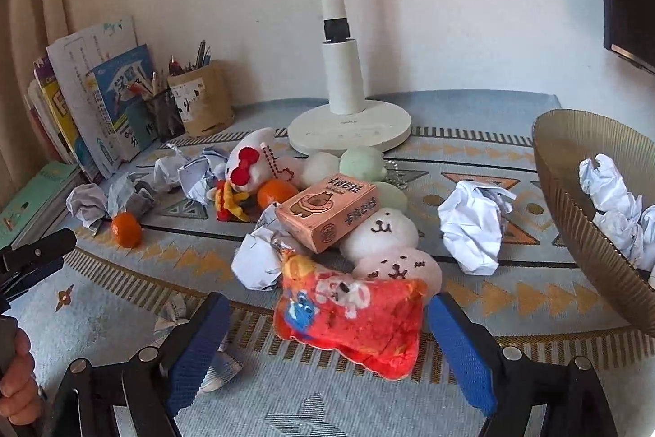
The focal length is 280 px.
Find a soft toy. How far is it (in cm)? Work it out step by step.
Location: (387, 228)
Opposite edges: (340, 243), (413, 223)
Apparent size = √((413 − 340)² + (243 − 223)²) = 76 px
Real size ≈ 5.1 cm
Distance = focal length × real size ÷ apparent size = 280 × 5.1 ÷ 76 = 18.8 cm
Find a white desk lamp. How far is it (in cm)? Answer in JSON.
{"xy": [352, 120], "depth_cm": 33.7}
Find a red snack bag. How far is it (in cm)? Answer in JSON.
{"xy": [325, 308], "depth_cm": 13.6}
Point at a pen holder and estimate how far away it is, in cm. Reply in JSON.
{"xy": [200, 92], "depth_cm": 37.8}
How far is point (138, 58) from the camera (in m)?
0.39
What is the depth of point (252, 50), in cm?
39.4
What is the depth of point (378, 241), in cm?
16.8
